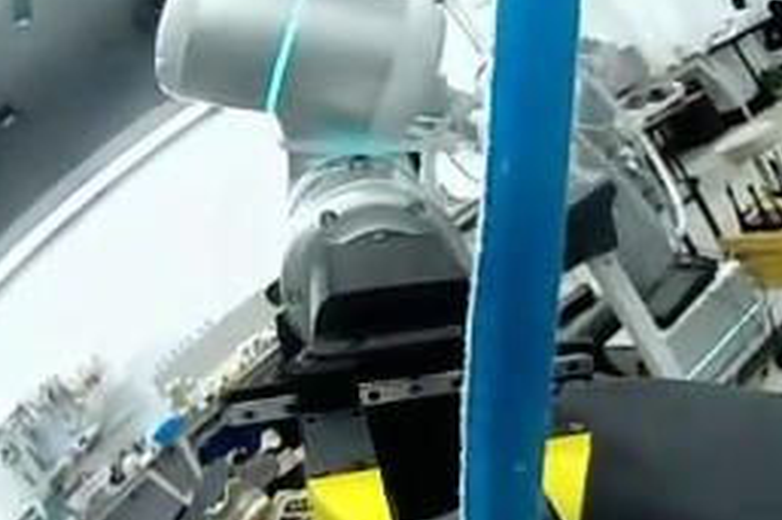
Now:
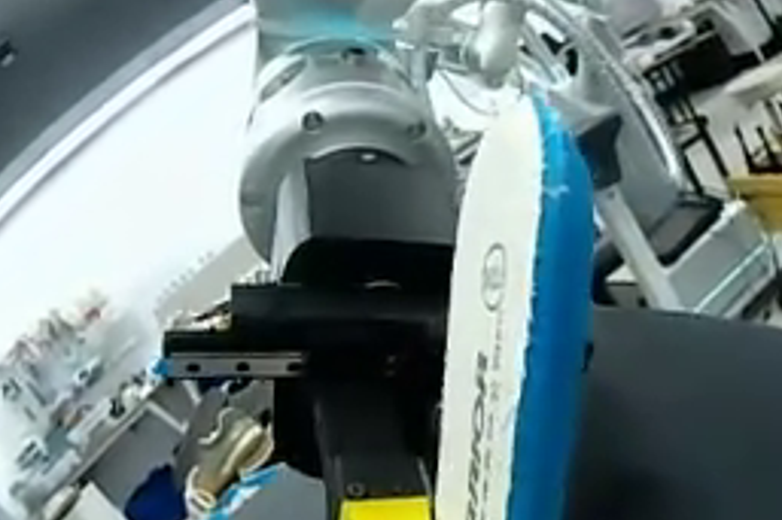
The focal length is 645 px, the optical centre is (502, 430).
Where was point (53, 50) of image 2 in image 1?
[52, 113]
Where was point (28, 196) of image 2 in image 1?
[28, 260]
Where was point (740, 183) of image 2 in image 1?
[734, 243]
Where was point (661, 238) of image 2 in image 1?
[658, 301]
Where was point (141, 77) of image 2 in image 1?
[139, 144]
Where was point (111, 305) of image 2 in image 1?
[110, 372]
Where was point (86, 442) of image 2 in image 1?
[86, 509]
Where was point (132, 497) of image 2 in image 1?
out of view
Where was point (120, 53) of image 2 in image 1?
[118, 119]
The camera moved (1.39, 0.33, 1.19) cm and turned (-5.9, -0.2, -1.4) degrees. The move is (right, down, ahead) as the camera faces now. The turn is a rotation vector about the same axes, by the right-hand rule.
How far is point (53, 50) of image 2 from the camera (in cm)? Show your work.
Match in image 1: (52, 113)
Lens distortion: too large to triangulate
Depth ~ 296.1 cm
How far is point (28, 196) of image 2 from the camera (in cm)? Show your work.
Match in image 1: (28, 260)
Lens distortion: too large to triangulate
Depth ~ 350.1 cm
